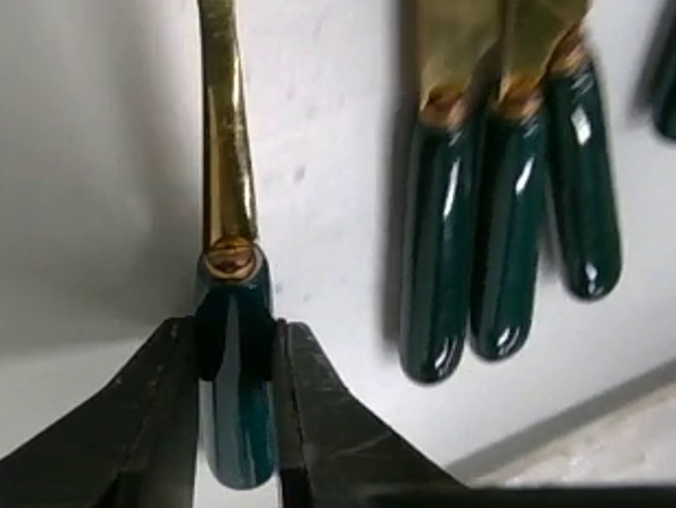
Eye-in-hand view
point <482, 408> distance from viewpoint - 24.7 centimeters
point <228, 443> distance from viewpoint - 15.1 centimeters
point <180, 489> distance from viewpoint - 11.0 centimeters
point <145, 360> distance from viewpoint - 11.9 centimeters
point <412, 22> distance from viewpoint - 12.4 centimeters
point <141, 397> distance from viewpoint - 10.4 centimeters
